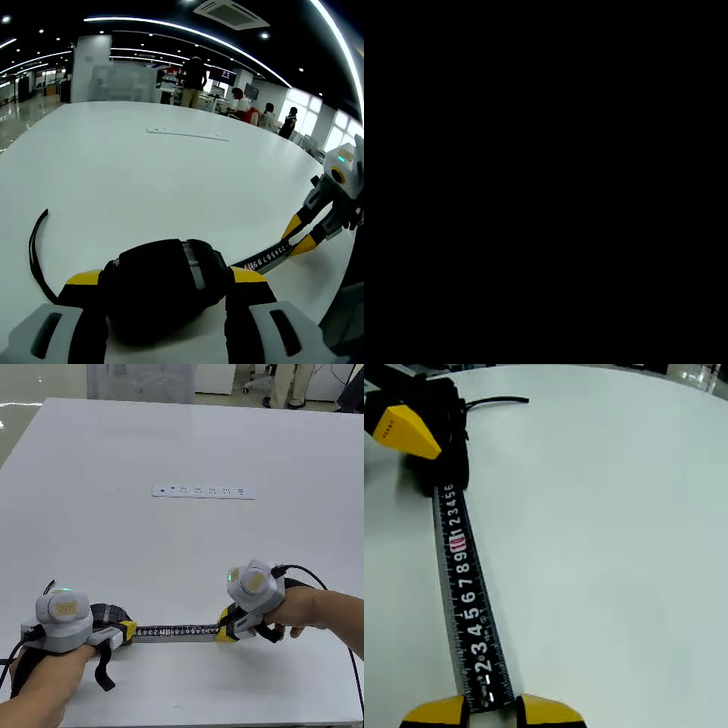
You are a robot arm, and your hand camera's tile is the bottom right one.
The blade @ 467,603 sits thirteen centimetres from the camera.
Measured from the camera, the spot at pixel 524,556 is seventeen centimetres away.
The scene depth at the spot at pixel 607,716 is twelve centimetres.
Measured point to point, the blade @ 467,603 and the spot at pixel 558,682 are seven centimetres apart.
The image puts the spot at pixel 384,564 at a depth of sixteen centimetres.
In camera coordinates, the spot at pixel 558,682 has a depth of thirteen centimetres.
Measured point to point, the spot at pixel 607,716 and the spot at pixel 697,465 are thirty-one centimetres apart.
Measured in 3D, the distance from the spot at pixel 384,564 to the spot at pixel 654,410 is forty-six centimetres.
